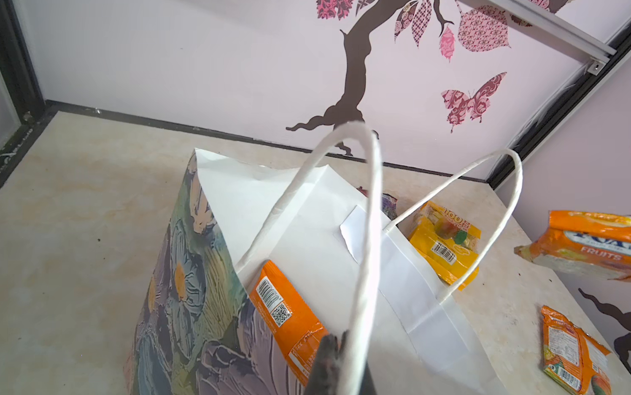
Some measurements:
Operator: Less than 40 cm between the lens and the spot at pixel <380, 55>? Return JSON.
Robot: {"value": false}
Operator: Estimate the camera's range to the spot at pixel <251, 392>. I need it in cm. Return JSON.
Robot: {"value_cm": 12.5}
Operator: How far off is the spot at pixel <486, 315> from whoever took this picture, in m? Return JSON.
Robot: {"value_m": 0.536}
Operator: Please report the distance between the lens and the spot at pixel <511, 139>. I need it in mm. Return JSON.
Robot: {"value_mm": 860}
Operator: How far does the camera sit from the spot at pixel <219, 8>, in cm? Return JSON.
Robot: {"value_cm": 49.6}
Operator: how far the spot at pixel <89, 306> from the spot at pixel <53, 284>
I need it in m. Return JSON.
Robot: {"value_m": 0.049}
